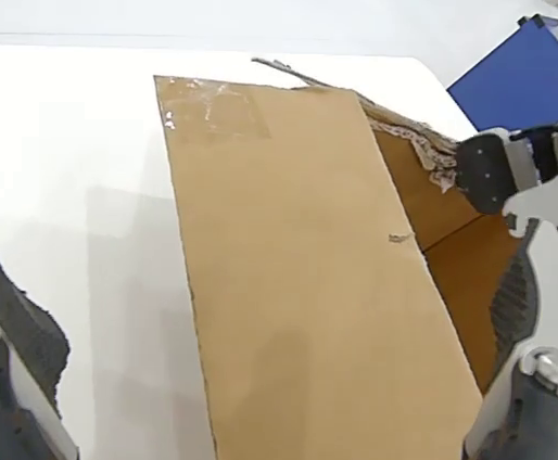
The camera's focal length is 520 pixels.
Operator: Check which of the spot at pixel column 455, row 253 and the spot at pixel column 355, row 451 is farther from the camera.
Robot: The spot at pixel column 455, row 253.
Operator: What's the depth of the spot at pixel column 307, row 307 in this frame? Roughly is fine. Write numbers in words.
Robot: Seven inches.
Operator: How far away does the spot at pixel column 64, row 162 sit from the point where this was shot? Roughly is fine. Write numbers in words.
Robot: Fourteen inches.
Operator: Please tell me the depth of the spot at pixel column 445, row 63 as seen from the camera. Roughly is fine. Write numbers in words.
Robot: One hundred twenty-five inches.
